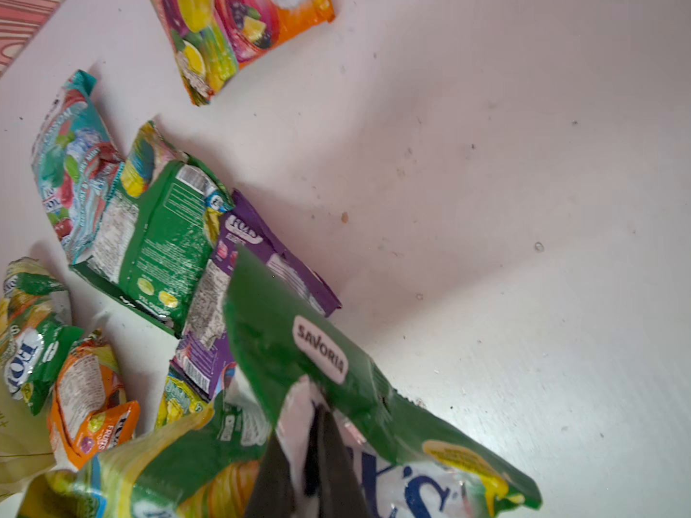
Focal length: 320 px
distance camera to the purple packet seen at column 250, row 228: 252 mm
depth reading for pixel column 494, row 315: 231 mm
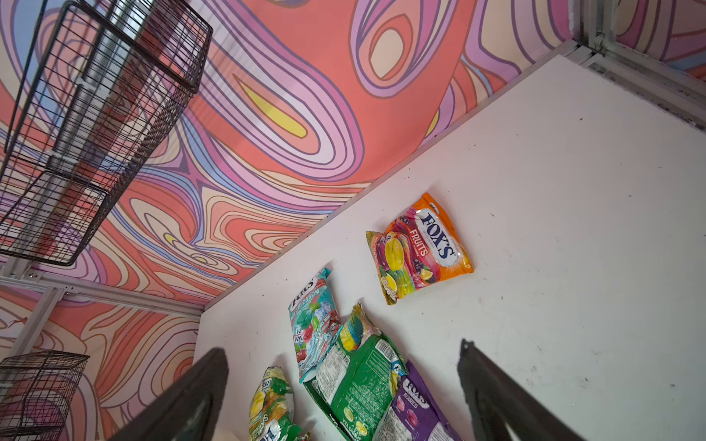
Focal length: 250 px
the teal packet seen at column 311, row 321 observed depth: 463 mm
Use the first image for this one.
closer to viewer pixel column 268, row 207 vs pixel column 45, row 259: pixel column 268, row 207
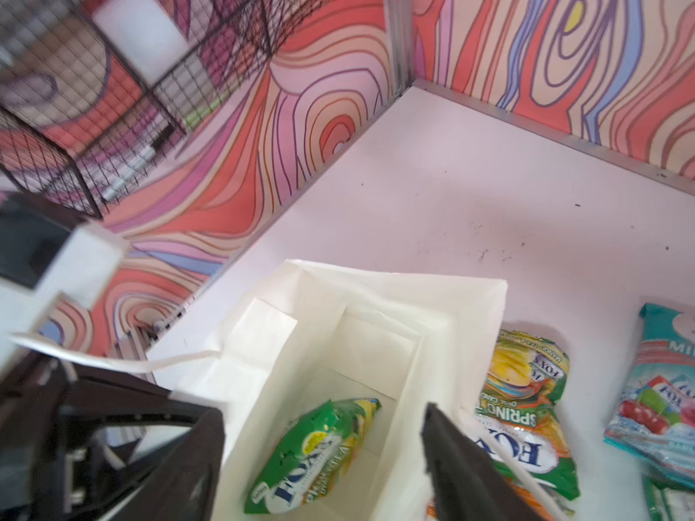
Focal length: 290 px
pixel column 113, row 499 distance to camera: 135 mm
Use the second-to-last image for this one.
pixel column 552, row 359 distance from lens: 267 mm
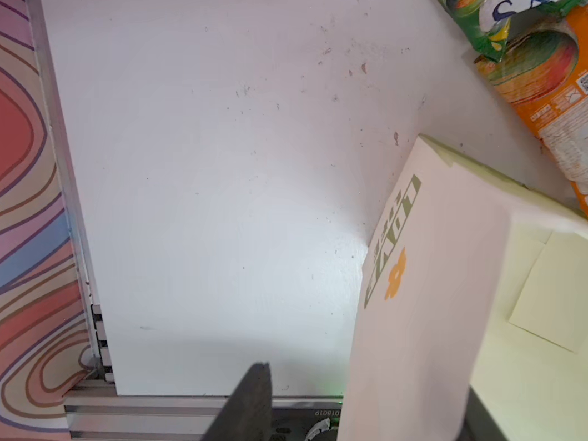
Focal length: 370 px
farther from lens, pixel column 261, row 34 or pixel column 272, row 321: pixel column 272, row 321
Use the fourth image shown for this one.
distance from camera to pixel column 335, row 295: 366 mm
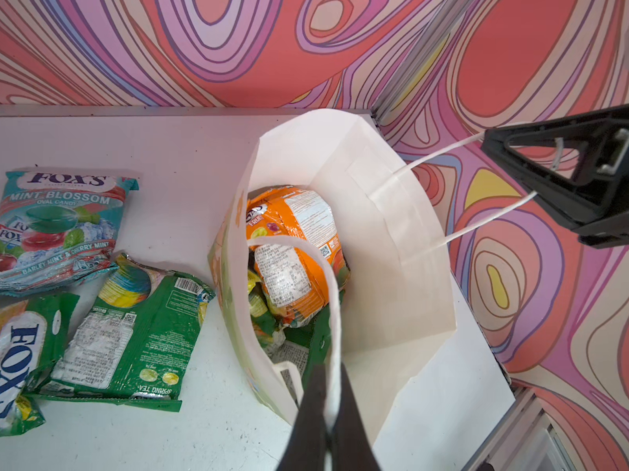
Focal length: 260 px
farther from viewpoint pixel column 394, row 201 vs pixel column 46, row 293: pixel column 46, row 293
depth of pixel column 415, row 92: 655 mm
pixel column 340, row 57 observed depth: 556 mm
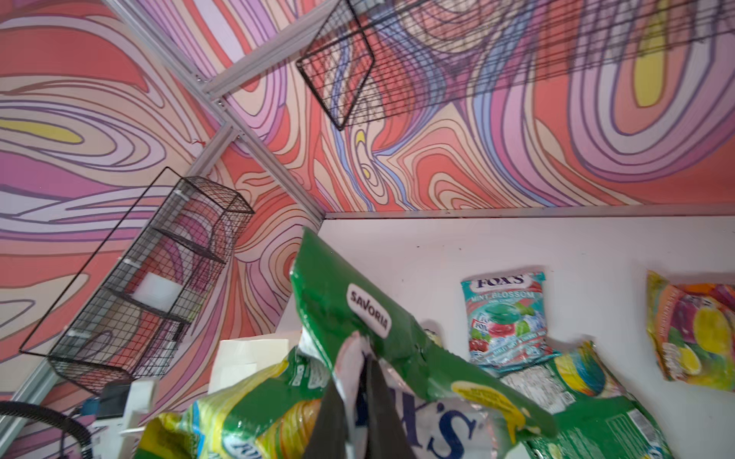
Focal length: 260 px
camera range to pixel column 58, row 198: 440 mm
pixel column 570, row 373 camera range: 354 mm
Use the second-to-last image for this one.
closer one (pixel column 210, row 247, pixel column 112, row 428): pixel column 112, row 428
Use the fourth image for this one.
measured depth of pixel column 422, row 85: 299 mm
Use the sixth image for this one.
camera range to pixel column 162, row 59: 549 mm
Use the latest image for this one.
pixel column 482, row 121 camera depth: 452 mm
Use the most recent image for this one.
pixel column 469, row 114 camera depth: 449 mm
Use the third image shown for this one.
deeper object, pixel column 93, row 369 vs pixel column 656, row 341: pixel column 656, row 341
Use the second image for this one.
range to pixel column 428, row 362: 345 mm
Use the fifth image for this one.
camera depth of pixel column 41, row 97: 406 mm
